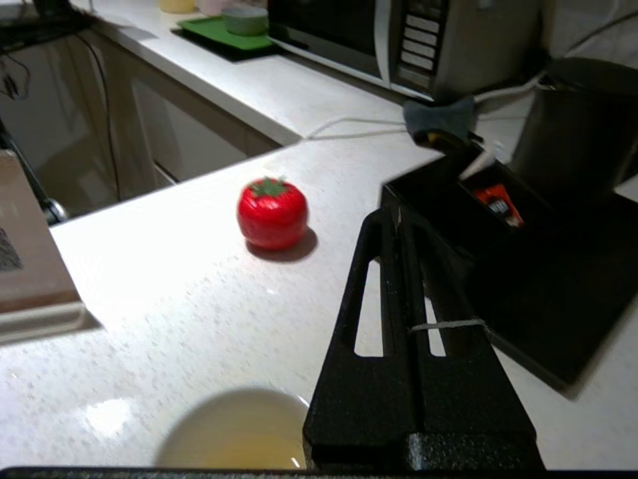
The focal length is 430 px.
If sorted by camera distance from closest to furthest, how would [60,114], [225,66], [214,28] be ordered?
[225,66] → [214,28] → [60,114]

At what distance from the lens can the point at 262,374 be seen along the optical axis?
36.3 centimetres

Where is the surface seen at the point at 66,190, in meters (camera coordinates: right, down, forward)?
(-0.897, -0.174, 1.634)

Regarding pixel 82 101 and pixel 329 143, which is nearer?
pixel 329 143

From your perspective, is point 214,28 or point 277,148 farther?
point 214,28

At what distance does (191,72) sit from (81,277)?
0.601 m

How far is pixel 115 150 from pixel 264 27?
33.64 inches

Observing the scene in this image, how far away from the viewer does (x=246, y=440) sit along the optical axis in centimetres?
24.8

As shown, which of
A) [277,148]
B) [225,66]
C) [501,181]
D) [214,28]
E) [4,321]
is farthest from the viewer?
[214,28]

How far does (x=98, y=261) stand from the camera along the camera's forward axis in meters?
0.466

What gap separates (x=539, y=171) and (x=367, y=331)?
0.278 m

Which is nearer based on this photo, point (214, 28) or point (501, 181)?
point (501, 181)

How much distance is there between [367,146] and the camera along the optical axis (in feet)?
2.235

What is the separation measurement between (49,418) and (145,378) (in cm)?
6.7

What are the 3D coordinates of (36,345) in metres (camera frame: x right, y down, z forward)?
(-0.236, 0.089, 0.383)

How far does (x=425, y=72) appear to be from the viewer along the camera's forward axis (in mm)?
732

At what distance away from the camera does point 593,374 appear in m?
0.364

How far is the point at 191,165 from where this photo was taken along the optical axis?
1.170m

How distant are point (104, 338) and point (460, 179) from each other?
1.267 feet

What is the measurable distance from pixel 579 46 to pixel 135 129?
1220 mm

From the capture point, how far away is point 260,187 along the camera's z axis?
467mm

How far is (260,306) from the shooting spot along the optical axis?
1.384 ft

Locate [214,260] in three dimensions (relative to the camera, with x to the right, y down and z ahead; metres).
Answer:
(-0.109, 0.022, 0.472)
